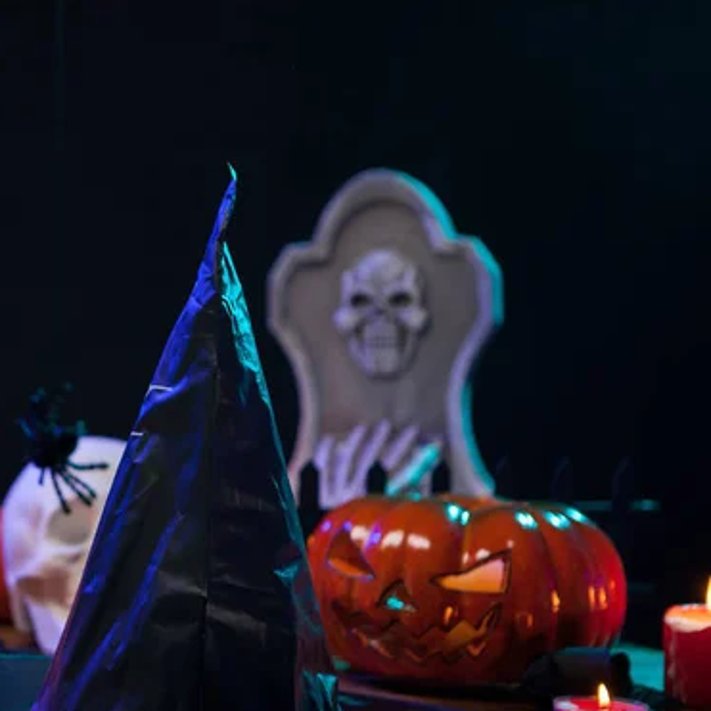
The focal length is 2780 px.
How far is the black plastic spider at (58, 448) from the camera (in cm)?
148.3
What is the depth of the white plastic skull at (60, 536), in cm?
153.1
